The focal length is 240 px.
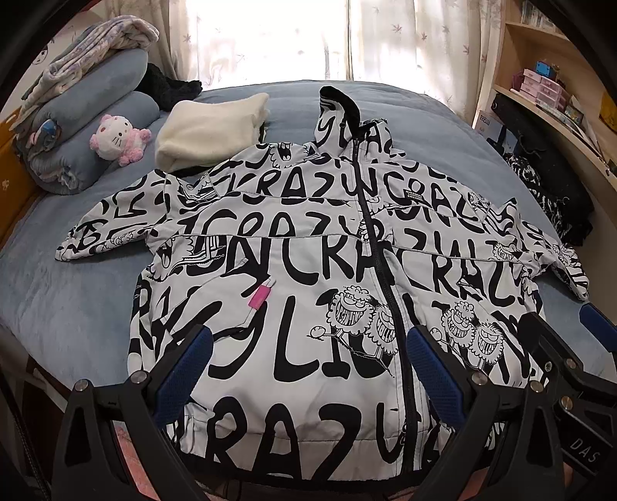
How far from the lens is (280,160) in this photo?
0.43 metres

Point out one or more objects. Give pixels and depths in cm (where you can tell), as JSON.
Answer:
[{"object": "folded cream garment", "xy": [212, 131], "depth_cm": 43.2}, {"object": "pink plush cat", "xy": [118, 141]}, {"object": "white zip jacket", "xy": [309, 278], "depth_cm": 27.5}]

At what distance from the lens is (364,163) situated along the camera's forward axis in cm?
43.7

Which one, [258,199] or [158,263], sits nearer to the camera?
[158,263]

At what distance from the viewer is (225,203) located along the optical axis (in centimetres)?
34.8

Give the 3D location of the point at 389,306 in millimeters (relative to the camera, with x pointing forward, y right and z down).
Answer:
(240, 89, 48)

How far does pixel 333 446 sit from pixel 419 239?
0.29 meters

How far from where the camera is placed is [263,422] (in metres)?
0.16

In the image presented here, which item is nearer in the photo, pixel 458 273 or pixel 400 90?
pixel 458 273

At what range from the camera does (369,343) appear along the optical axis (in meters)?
0.20

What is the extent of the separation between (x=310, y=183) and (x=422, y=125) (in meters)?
0.50

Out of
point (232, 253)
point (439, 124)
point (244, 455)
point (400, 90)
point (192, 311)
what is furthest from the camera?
point (400, 90)

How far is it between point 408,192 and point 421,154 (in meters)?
0.19

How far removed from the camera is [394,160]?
0.44 metres

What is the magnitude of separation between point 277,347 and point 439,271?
0.23 metres

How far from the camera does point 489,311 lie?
22.7 centimetres

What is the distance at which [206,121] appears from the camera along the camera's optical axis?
444 millimetres

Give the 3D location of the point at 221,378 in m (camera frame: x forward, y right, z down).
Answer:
(0.180, -0.074, 0.102)
